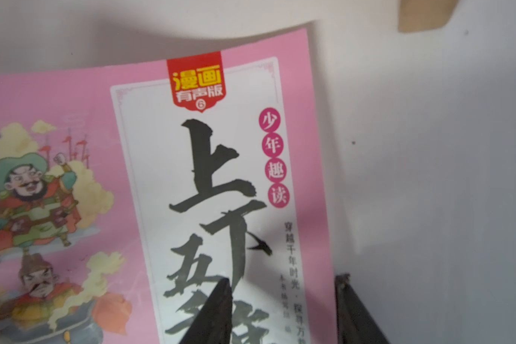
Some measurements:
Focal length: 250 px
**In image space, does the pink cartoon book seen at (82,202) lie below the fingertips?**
No.

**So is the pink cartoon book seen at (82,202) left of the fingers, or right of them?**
Left.

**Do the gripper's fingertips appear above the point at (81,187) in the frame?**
No.

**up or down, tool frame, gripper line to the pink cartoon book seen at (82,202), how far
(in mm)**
Up by 21 millimetres.

